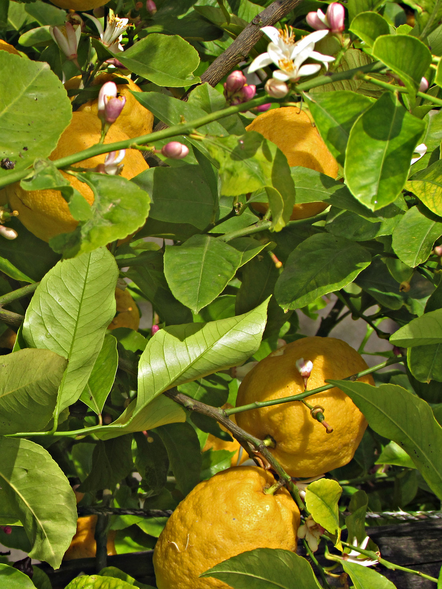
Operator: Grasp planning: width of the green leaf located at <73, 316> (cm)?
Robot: roughly 4.7 cm
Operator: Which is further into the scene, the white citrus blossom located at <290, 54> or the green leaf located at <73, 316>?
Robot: the green leaf
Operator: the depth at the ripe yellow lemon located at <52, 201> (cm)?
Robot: roughly 42.9 cm
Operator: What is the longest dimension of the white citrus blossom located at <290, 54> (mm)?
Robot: roughly 40 mm
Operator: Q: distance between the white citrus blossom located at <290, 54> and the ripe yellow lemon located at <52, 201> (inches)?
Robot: roughly 5.9 in
